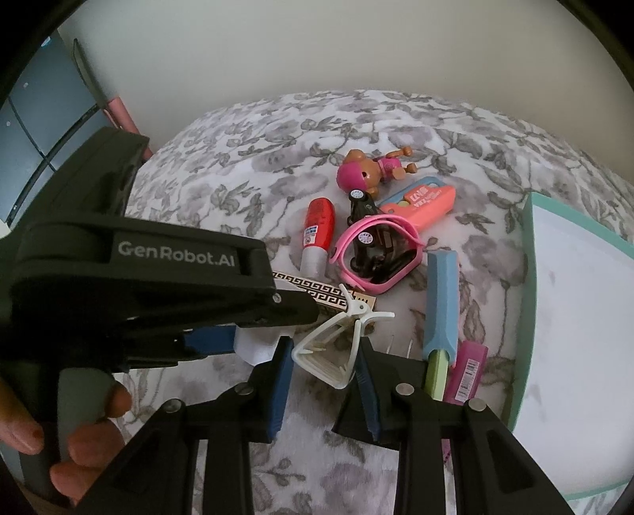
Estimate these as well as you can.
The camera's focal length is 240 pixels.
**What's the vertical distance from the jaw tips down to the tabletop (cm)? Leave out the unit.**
3.0

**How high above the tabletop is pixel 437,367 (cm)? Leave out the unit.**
3.1

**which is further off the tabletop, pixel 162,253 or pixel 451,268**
pixel 162,253

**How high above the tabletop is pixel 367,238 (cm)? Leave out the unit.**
3.0

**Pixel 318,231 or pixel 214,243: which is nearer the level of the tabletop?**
pixel 318,231

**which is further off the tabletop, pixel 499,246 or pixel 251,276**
pixel 251,276

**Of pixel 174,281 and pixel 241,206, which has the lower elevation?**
pixel 241,206

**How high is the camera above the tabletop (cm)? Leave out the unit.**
15.7

